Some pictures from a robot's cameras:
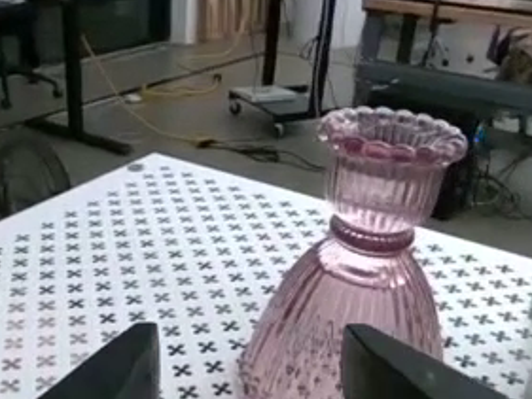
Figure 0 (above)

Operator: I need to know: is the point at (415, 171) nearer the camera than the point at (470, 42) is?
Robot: Yes.
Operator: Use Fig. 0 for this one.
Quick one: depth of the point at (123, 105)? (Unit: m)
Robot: 3.83
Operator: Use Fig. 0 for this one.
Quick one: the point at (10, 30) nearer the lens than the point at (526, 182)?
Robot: No.
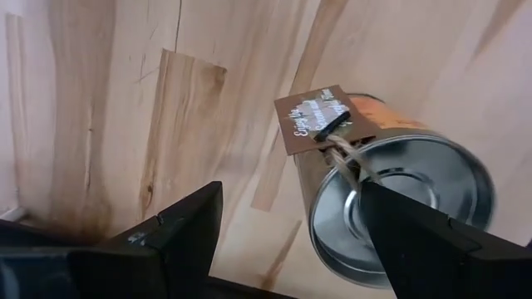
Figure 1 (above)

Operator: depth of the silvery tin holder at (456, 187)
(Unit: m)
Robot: 0.11
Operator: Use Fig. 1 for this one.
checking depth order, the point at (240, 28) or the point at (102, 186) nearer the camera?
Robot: point at (240, 28)
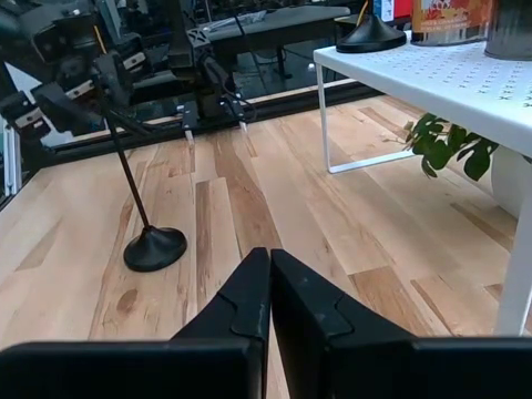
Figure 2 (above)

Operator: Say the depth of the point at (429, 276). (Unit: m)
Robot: 0.31
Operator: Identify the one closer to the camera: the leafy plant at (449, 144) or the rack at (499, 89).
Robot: rack
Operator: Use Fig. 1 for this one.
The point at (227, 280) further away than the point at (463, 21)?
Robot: Yes.
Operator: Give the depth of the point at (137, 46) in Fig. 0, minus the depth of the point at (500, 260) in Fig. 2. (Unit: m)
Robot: 4.57
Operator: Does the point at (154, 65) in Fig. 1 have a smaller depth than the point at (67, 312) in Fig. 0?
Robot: Yes.
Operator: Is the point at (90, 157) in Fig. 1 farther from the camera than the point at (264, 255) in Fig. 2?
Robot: Yes.
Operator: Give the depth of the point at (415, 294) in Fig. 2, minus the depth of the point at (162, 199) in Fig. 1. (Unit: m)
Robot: 0.07
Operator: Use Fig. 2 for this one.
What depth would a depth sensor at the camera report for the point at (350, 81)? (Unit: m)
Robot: 0.78
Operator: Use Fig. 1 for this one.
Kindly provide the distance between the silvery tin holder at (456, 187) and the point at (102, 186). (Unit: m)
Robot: 0.25
